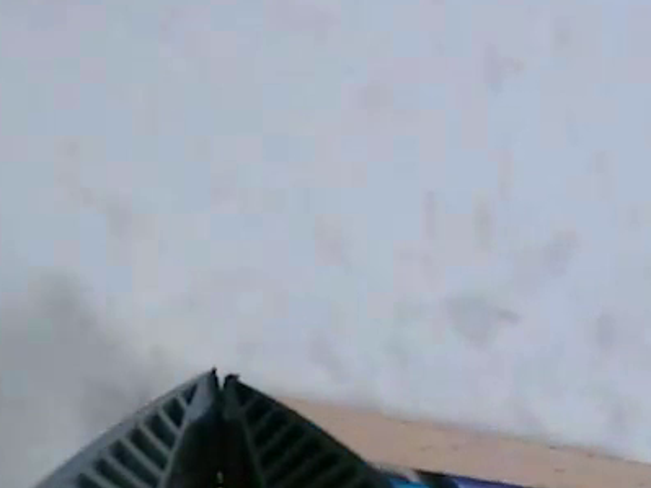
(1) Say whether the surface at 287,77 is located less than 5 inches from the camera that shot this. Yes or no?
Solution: no
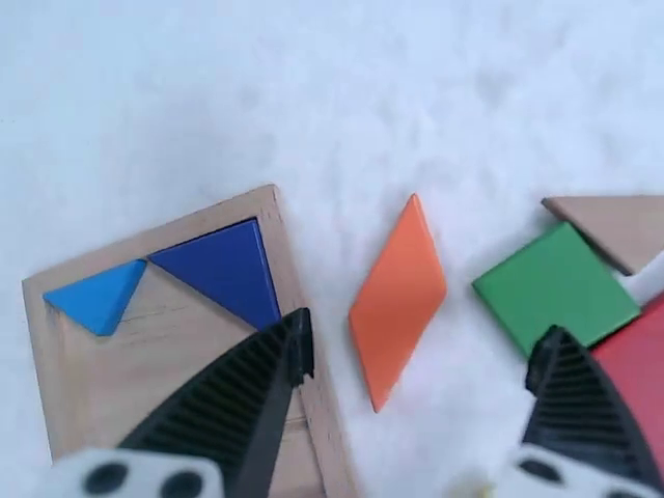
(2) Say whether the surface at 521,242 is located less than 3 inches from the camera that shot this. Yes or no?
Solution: no
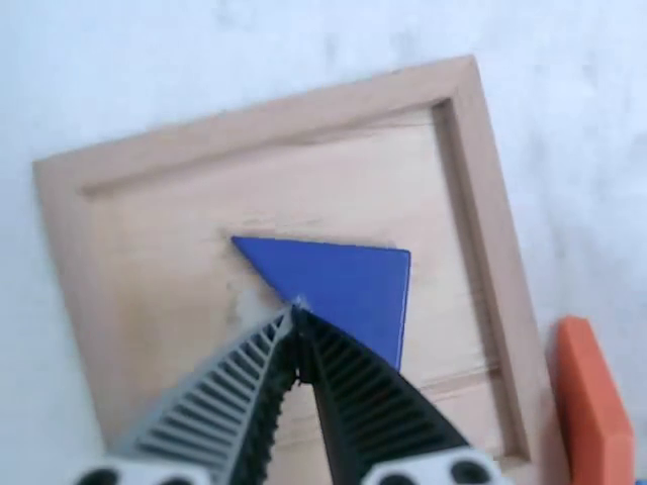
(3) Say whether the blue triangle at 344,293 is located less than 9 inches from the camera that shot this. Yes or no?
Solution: yes
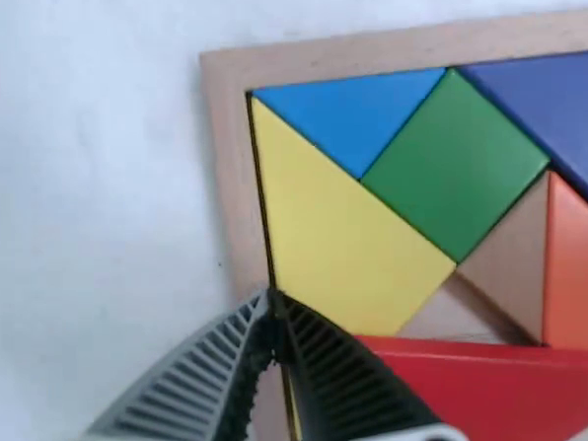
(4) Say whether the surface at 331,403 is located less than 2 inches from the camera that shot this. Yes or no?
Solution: no
